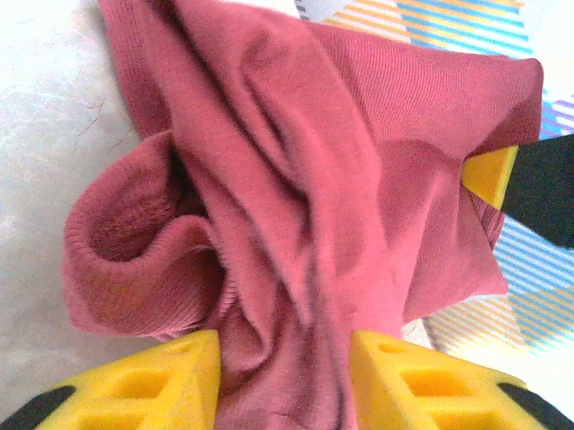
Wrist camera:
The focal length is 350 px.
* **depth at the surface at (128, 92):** 0.137m
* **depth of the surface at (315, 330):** 0.099m
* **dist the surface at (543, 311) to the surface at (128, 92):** 0.423m
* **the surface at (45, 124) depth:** 0.116m
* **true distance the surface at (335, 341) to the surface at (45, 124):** 0.117m
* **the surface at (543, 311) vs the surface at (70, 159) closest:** the surface at (70, 159)
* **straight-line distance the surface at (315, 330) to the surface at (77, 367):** 0.072m
